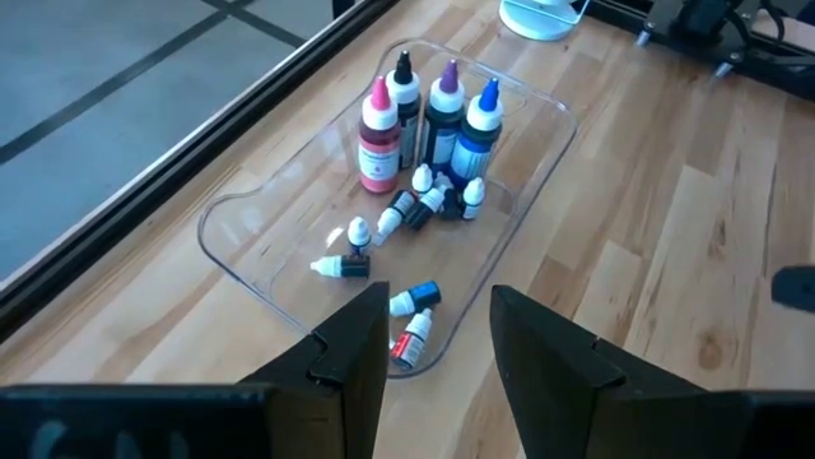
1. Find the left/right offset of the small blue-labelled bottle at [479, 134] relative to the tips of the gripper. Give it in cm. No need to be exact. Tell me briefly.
Should be 5 centimetres to the right.
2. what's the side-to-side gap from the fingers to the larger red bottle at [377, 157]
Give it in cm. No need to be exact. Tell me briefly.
4 centimetres to the left or so.
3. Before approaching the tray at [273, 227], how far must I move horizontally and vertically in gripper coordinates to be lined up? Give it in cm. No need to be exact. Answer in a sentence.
It's 13 centimetres to the left and 7 centimetres down.
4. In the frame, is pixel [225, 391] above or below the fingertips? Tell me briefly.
Pixel [225, 391] appears below the fingertips in the frame.
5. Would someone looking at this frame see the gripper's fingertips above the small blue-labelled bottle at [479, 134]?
No.
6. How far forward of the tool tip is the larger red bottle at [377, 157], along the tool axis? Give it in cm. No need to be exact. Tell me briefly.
About 25 centimetres along the axis.
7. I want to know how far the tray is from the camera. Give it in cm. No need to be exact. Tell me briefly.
About 37 centimetres from the camera.
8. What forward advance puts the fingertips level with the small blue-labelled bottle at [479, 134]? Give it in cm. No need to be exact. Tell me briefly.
About 25 centimetres.
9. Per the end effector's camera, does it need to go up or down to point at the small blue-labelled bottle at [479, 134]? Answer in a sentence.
Move up in the image.
